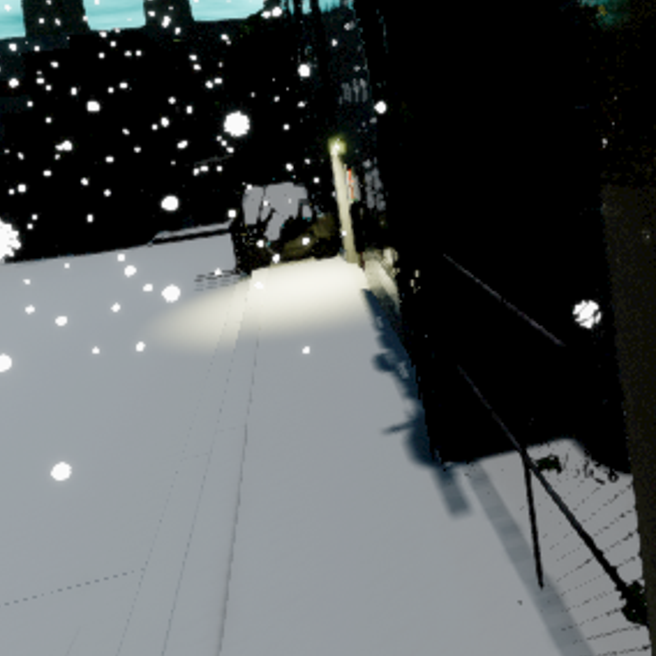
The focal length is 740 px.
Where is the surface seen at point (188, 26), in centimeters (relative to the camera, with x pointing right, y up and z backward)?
(-871, 1913, -4675)

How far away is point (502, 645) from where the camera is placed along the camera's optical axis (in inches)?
189

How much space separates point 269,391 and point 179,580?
392 cm

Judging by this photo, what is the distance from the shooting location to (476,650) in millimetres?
4811

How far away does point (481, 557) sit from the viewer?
5660 millimetres

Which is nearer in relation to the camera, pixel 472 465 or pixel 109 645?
pixel 109 645

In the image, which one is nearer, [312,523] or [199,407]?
[312,523]

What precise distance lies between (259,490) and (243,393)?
274cm

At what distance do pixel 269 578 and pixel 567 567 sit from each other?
219 cm

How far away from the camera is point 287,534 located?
6.63 m

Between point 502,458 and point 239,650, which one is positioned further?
point 502,458

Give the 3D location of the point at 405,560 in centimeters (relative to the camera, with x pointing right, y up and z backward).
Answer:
(63, -165, -587)

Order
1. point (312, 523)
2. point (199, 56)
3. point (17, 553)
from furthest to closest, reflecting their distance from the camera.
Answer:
point (199, 56) → point (17, 553) → point (312, 523)

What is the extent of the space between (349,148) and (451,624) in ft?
35.3

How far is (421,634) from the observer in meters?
5.08

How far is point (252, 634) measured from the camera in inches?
218

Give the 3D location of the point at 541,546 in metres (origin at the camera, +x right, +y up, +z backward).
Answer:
(1.60, -1.57, -5.61)

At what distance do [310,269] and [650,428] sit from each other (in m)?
15.7

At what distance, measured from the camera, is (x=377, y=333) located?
461 inches

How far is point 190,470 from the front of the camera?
8801 millimetres

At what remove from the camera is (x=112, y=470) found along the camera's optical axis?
31.0 feet

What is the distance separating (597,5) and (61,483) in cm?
850

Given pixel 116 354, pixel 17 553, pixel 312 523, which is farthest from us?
pixel 116 354
